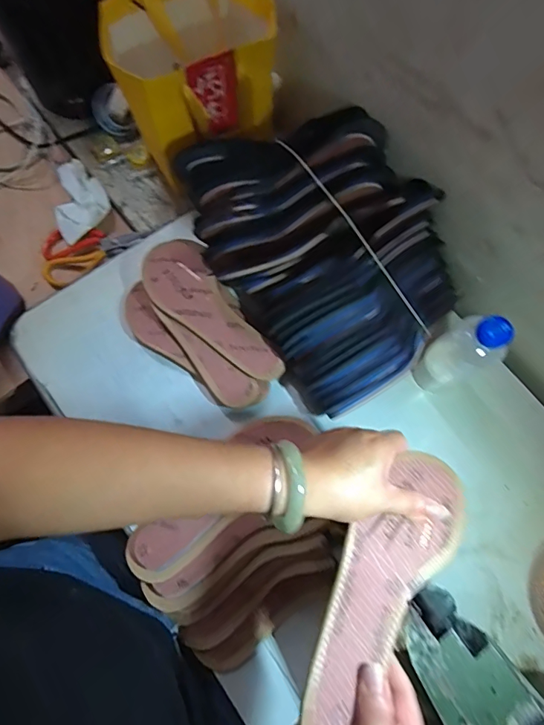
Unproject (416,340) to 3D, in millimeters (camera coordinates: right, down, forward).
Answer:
(170, -26, 514)

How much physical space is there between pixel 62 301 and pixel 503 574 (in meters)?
0.666

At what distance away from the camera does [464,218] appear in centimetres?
51.6

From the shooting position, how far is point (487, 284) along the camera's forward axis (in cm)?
54.3

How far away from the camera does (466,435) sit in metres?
0.564

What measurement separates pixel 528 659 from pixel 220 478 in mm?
449

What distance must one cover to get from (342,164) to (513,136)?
0.176 m

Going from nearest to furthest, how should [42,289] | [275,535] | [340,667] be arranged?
1. [340,667]
2. [275,535]
3. [42,289]

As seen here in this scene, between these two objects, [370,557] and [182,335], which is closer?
[370,557]

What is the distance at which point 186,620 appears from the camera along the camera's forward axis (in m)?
0.473

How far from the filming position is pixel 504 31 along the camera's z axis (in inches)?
14.82

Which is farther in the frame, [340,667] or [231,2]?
[231,2]

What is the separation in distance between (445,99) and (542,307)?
0.821 ft

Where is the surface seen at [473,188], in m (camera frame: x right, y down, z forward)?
(0.222, -0.192, 0.481)

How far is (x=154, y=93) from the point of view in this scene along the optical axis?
530 millimetres

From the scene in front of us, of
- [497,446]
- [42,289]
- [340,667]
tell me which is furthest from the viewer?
[42,289]

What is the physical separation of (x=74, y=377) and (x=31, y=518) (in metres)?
0.346

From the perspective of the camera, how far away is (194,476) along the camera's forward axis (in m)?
0.308

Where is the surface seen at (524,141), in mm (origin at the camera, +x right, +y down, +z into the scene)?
(235, -206, 407)

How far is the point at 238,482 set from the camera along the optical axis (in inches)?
12.36

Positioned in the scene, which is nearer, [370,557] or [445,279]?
[370,557]

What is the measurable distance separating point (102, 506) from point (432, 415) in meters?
0.438

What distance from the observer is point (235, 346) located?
56.6 centimetres
